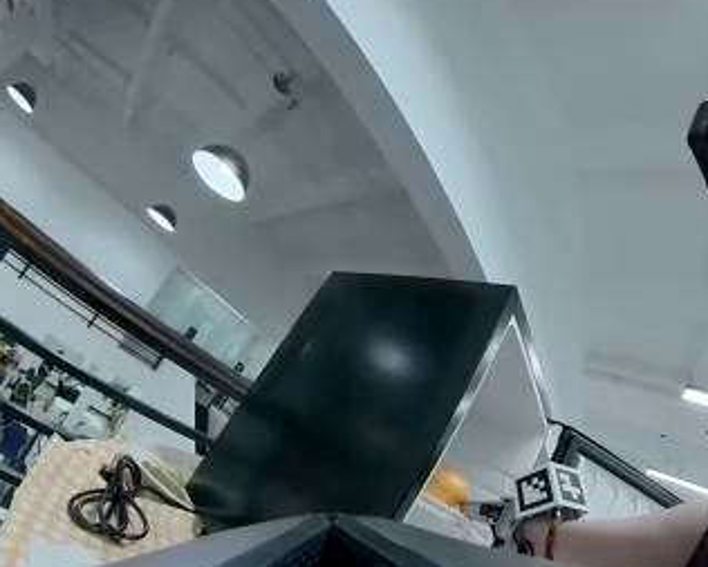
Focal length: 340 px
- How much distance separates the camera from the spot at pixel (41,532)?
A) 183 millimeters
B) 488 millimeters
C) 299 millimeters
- A)
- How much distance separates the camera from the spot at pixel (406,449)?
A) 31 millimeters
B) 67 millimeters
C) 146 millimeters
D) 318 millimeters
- D)
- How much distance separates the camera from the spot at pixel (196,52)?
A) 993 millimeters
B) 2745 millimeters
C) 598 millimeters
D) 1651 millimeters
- B)
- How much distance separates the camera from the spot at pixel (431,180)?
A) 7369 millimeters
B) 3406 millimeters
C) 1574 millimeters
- C)
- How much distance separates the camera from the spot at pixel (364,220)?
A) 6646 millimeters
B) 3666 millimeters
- B)
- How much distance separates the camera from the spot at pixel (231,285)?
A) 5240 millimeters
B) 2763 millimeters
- A)
